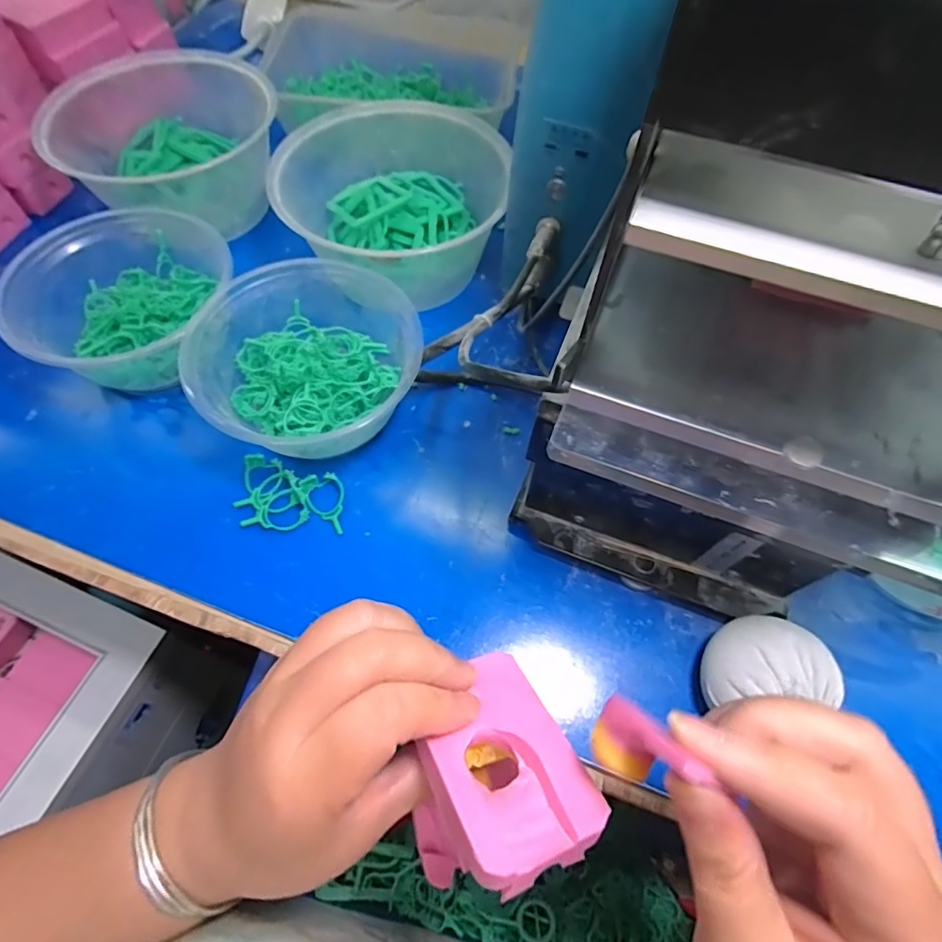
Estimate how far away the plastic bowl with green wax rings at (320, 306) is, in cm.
33.1
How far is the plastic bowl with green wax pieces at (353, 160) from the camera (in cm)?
40.1
